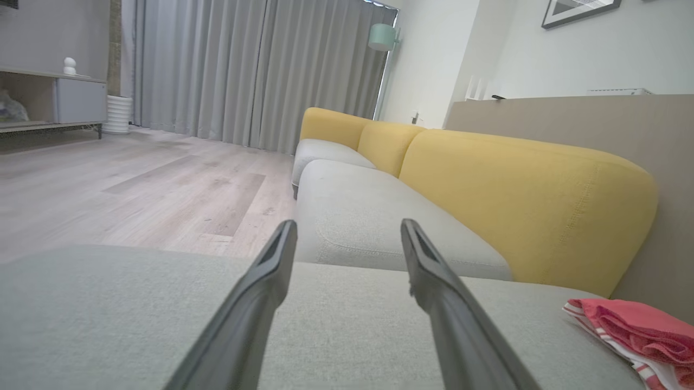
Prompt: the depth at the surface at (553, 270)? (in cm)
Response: About 67 centimetres.

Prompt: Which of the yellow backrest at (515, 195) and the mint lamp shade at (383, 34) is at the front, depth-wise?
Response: The yellow backrest.

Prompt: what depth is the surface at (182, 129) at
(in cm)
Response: About 324 centimetres.

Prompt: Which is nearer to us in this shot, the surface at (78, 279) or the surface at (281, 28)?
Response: The surface at (78, 279).

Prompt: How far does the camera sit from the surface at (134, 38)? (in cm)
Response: About 286 centimetres.

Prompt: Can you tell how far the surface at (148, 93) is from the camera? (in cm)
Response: About 305 centimetres.

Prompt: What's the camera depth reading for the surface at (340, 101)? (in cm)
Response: About 347 centimetres.

